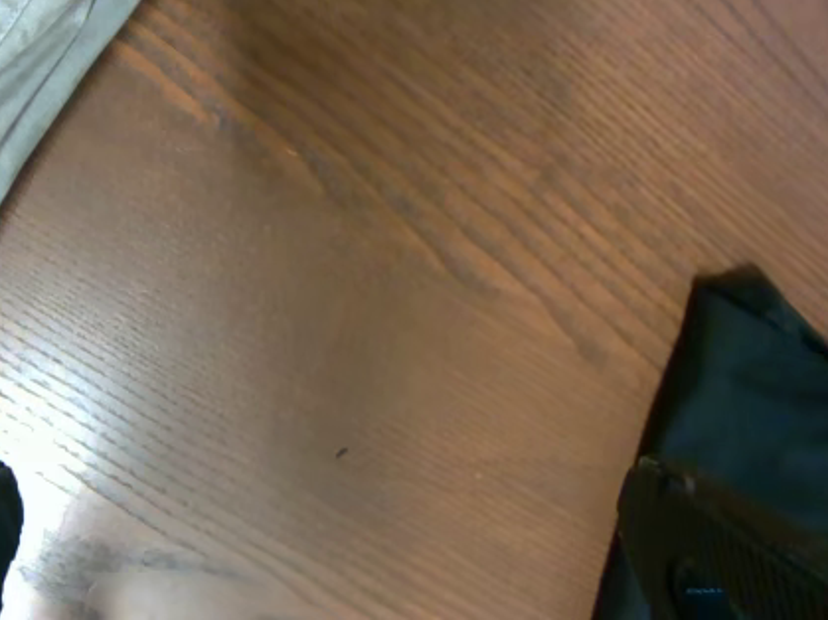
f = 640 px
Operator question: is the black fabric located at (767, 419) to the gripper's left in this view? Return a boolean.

false

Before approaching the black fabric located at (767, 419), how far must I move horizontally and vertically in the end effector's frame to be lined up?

25.9 centimetres to the right and 17.1 centimetres down.

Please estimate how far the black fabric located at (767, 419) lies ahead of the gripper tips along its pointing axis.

22.3 centimetres.

